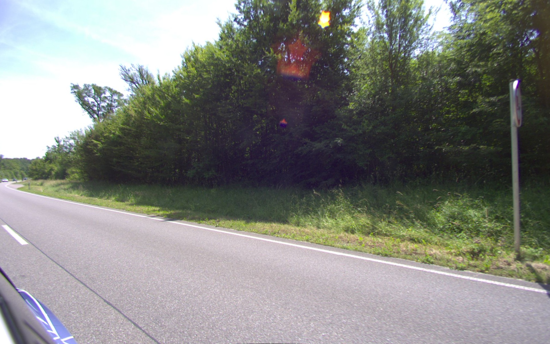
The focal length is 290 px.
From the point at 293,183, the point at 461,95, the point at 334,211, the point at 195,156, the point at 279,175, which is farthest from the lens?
the point at 195,156

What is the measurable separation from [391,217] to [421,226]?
3.26ft

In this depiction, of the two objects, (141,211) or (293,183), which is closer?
(141,211)

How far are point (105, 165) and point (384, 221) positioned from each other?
34463 mm

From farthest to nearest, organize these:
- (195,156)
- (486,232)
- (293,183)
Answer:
(195,156)
(293,183)
(486,232)

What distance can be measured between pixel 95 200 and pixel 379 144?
17908mm

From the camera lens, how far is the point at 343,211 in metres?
8.88

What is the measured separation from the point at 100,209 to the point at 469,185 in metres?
15.7

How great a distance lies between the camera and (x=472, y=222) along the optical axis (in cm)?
731

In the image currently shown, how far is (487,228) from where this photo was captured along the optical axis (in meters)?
7.01

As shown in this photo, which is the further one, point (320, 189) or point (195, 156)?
point (195, 156)

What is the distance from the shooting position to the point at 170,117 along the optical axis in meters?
22.8

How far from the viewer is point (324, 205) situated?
10196 millimetres

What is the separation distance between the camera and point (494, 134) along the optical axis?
9963mm

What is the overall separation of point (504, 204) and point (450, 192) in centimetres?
203

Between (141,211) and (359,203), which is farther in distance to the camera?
(141,211)

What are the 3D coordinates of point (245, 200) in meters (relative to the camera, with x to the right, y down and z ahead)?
(-1.15, 1.30, 13.15)

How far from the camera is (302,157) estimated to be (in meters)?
15.1

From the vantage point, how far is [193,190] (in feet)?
62.4

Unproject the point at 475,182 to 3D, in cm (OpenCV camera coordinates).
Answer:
(748, 39, 1042)

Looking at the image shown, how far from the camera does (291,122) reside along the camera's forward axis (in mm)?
14776

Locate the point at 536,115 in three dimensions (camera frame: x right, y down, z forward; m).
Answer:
(7.95, -1.61, 8.55)

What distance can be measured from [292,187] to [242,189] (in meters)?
3.28
